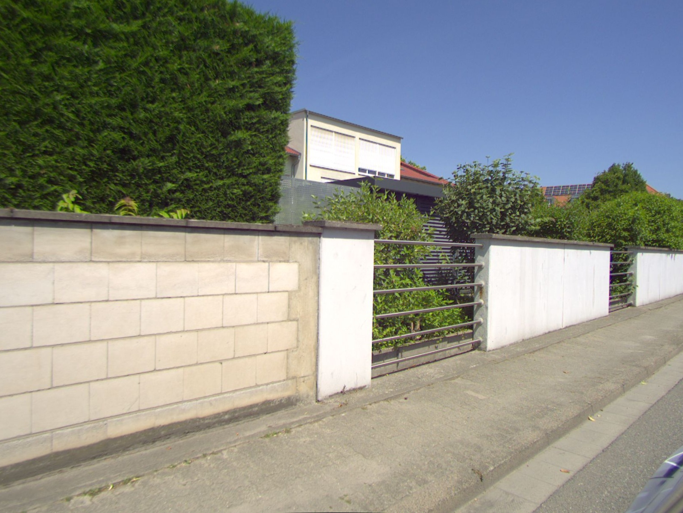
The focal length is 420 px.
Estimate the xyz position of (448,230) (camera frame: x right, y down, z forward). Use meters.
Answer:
(1.90, -0.44, 7.52)

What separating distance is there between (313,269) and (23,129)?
7.98 ft

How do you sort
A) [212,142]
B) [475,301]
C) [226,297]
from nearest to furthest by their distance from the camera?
[226,297], [212,142], [475,301]

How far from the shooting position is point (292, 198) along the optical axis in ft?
21.4

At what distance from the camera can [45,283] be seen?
100.0 inches

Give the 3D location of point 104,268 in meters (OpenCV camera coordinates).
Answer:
(-1.55, 0.08, 2.75)

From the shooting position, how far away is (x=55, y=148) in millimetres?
3202

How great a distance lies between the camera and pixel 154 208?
3789 millimetres

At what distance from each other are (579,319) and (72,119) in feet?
28.1

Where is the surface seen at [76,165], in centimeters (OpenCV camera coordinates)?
(-209, -69, 331)

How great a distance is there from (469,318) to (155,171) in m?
5.18

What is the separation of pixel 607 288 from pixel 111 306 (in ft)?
32.5

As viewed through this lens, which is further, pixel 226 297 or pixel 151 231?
pixel 226 297

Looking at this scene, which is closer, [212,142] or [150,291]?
[150,291]

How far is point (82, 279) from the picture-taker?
2.68 metres

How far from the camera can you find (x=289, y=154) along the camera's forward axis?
4.58m

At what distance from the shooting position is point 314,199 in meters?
5.69

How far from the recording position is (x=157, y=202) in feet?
12.5

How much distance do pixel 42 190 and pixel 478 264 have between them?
518cm

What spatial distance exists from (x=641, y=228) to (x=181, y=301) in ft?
41.6

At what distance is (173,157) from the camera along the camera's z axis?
382 centimetres

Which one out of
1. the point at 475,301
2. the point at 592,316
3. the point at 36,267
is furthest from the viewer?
the point at 592,316

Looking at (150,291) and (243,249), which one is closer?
(150,291)
